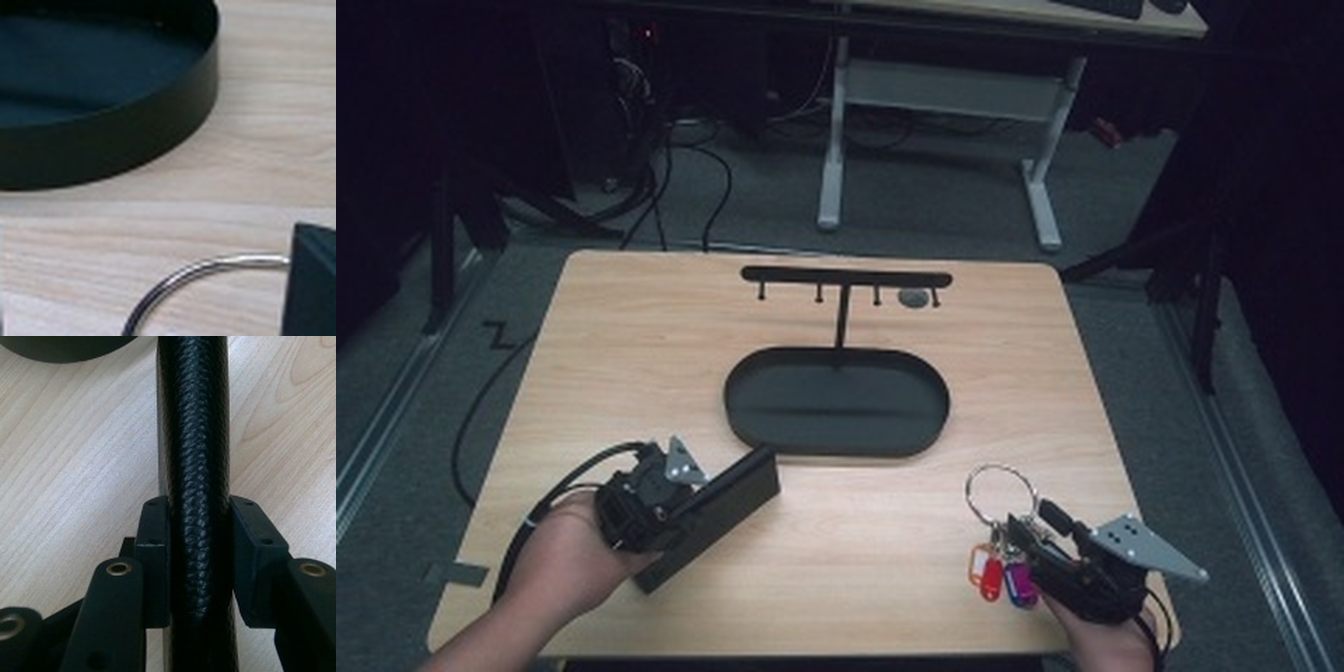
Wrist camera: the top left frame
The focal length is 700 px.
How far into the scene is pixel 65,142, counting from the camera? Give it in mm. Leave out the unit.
255
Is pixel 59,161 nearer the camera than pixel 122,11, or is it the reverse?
pixel 59,161
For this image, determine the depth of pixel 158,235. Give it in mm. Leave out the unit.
243
